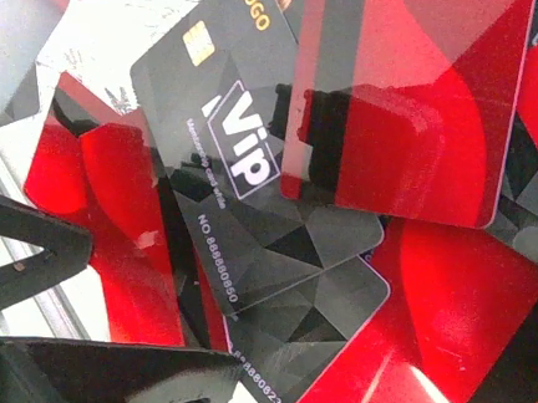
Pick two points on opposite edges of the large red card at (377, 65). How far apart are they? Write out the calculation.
Real size ≈ 5.4 cm
Edges: (299, 52), (516, 88)
Apparent size = sqrt((516 - 299)^2 + (88 - 52)^2) = 220 px
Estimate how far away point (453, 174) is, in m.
0.117
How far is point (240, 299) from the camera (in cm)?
15.6
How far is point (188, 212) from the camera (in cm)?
16.5
